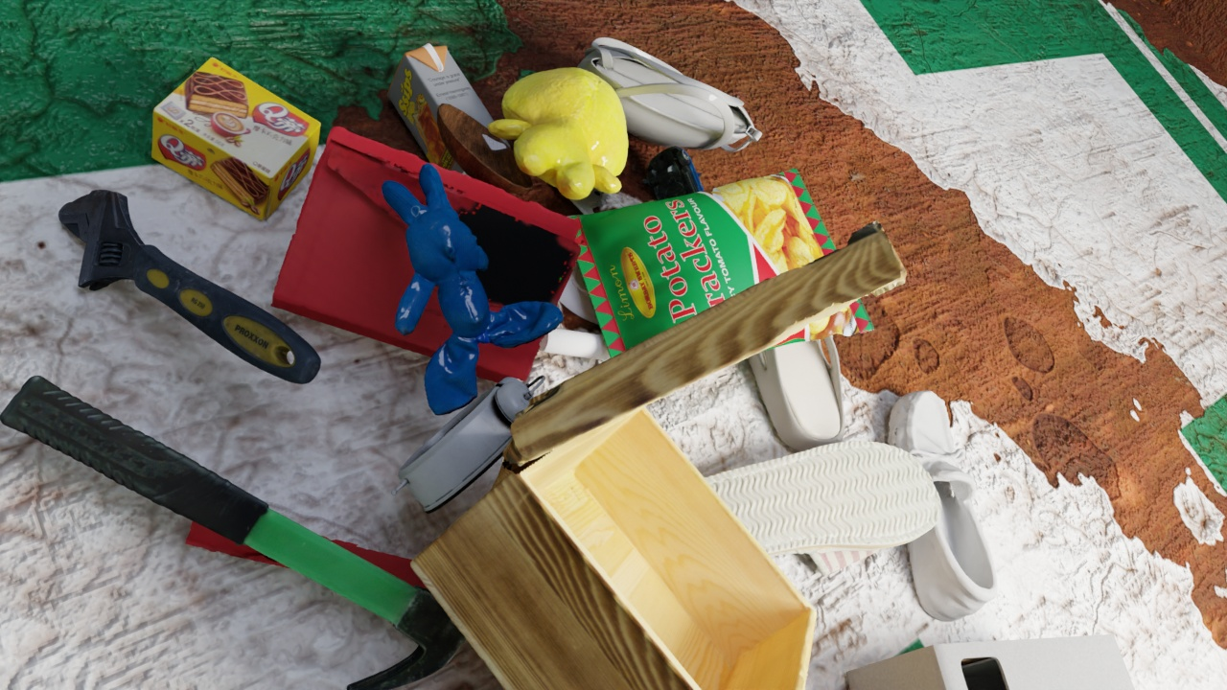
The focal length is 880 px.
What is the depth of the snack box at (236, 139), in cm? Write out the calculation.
Edge pixels: (162, 99), (299, 182)
Actual span ≈ 13.4 cm
Span in pixels = √((299 − 162)² + (182 − 99)²) = 160 px
Distance from the camera = focal length × actual span / span in pixels = 880 × 13.4 / 160 = 73.7 cm
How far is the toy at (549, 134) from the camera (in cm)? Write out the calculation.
Edge pixels: (489, 131), (627, 131)
Actual span ≈ 13.0 cm
Span in pixels = 627 − 489 = 138 px
Distance from the camera = focal length × actual span / span in pixels = 880 × 13.0 / 138 = 82.9 cm
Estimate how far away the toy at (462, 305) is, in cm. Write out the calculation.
Edge pixels: (383, 183), (521, 345)
Actual span ≈ 15.2 cm
Span in pixels = √((521 − 383)² + (345 − 183)²) = 213 px
Distance from the camera = focal length × actual span / span in pixels = 880 × 15.2 / 213 = 62.8 cm
